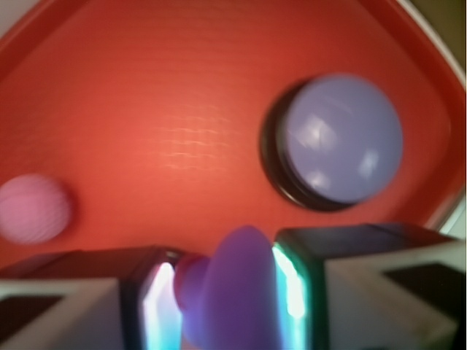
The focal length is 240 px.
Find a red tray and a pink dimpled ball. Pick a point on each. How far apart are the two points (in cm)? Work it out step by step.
Red tray: pixel (136, 101), depth: about 16.5 cm
Pink dimpled ball: pixel (34, 202), depth: about 12.9 cm
Gap across the image: about 8.2 cm
Depth gap = 16.5 - 12.9 = 3.6 cm
Distance = sqrt(gap across the image^2 + depth gap^2) = sqrt(8.2^2 + 3.6^2) = 9.0 cm
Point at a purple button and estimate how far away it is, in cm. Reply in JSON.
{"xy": [341, 130], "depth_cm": 13.2}
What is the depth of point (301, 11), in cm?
17.2
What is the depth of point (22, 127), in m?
0.161
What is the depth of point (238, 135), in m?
0.167
